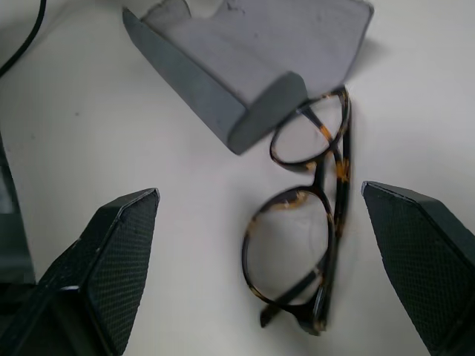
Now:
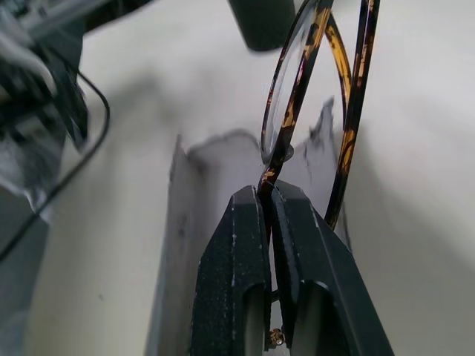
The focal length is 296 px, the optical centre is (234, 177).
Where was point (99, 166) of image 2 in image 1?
[38, 46]
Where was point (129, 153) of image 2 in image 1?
[69, 31]
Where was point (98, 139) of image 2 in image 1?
[29, 29]
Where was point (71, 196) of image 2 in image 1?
[14, 71]
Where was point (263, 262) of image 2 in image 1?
on the gripper
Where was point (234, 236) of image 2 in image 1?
on the gripper
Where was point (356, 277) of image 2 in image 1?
on the gripper
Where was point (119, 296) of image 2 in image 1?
[92, 110]
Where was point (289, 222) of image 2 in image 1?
on the gripper
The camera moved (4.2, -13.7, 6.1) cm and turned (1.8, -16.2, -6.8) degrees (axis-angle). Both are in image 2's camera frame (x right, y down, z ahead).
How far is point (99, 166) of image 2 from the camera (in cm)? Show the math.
Same point in image 1: (38, 46)
Lens distortion: small
With the camera's turn undone = (38, 46) rotated by (-1.8, 16.2, 6.8) degrees = (157, 57)
Parallax in y = 57 − 166 = -109 px
Pixels from centre = 57 − 177 = -120 px
Depth = (focal length × move down − pixels from centre × move ahead) ÷ parallax = (296 × (-13.7) − (-120) × 6.1) ÷ (-109) = (-4055.2 − (-732)) ÷ (-109) = -3323.2 ÷ (-109) = 30.5 cm
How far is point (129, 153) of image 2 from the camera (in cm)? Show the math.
Same point in image 1: (69, 31)
Lens distortion: small
With the camera's turn undone = (69, 31) rotated by (-1.8, 16.2, 6.8) degrees = (183, 44)
Parallax in y = 44 − 153 = -109 px
Pixels from centre = 44 − 177 = -133 px
Depth = (focal length × move down − pixels from centre × move ahead) ÷ parallax = (296 × (-13.7) − (-133) × 6.1) ÷ (-109) = (-4055.2 − (-811.3)) ÷ (-109) = -3243.9 ÷ (-109) = 29.8 cm
